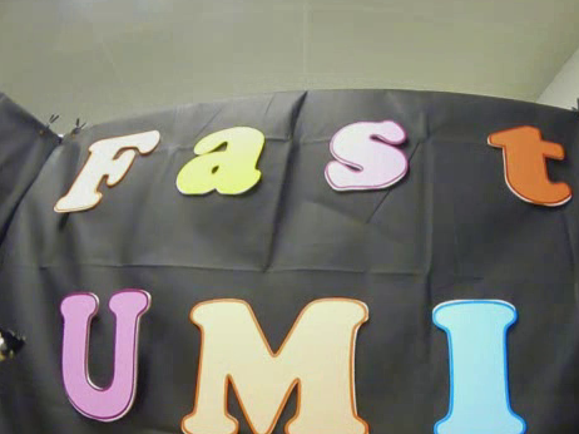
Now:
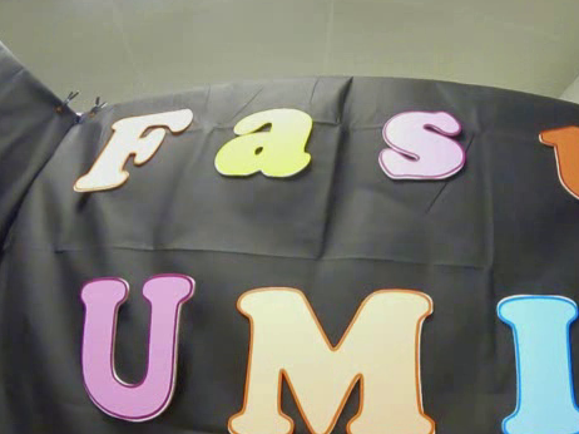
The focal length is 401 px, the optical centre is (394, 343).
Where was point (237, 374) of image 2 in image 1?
[190, 379]
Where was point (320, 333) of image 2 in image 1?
[262, 341]
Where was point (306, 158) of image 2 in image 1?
[257, 175]
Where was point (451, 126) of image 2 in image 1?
[397, 134]
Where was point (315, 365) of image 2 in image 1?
[257, 371]
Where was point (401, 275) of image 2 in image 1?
[341, 284]
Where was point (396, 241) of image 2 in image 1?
[338, 251]
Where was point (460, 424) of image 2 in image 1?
[394, 427]
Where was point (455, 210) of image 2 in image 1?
[396, 218]
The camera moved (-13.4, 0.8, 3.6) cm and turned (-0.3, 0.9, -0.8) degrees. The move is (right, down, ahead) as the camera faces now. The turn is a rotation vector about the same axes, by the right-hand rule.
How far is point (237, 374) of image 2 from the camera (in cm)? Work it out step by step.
In image 1: (190, 379)
Lens distortion: too large to triangulate
Estimated depth ≈ 66.8 cm
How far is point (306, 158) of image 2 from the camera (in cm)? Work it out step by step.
In image 1: (257, 175)
Lens distortion: too large to triangulate
Estimated depth ≈ 78.6 cm
